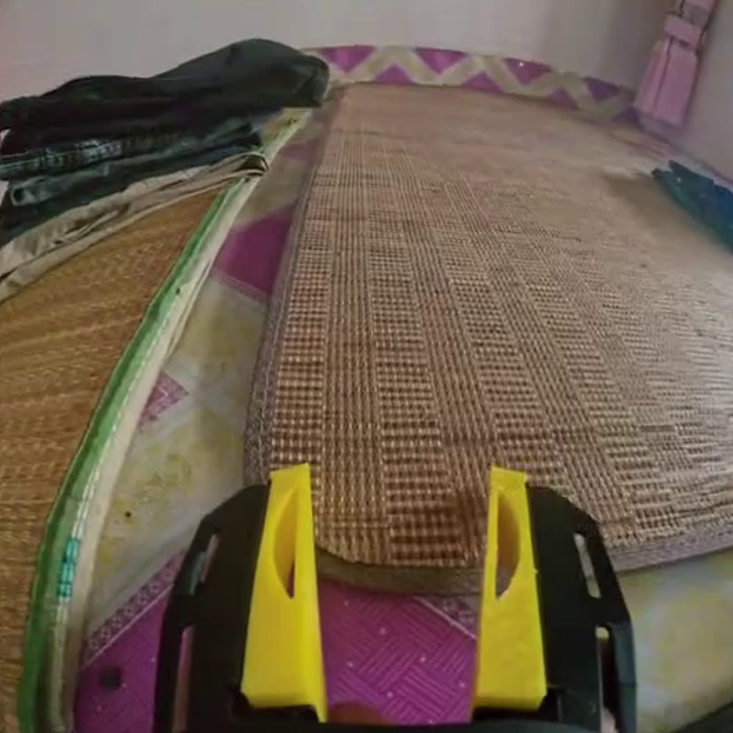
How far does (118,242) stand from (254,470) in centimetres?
40.0

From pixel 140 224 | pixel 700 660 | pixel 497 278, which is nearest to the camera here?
pixel 700 660

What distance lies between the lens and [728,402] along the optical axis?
0.25 meters

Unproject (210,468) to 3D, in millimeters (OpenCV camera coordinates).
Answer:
(-101, 61, 234)

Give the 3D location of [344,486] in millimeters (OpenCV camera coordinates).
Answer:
(-13, 64, 204)

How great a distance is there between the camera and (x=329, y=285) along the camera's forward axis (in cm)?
34.6

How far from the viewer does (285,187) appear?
569 millimetres

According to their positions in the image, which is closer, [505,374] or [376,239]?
[505,374]

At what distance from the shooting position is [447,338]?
0.961ft

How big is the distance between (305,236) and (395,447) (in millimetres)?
282

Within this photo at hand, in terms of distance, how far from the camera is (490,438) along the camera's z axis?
22.6cm

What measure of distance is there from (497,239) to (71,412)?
435 millimetres

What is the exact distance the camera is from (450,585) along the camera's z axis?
167mm

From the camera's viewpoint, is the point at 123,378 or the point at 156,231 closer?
the point at 123,378

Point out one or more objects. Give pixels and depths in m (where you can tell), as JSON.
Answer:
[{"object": "black folded garment", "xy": [191, 83]}, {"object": "big woven mat", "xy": [510, 287], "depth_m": 0.348}]

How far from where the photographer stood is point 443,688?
136 mm

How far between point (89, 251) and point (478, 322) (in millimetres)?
476

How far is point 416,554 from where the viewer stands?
0.568 ft
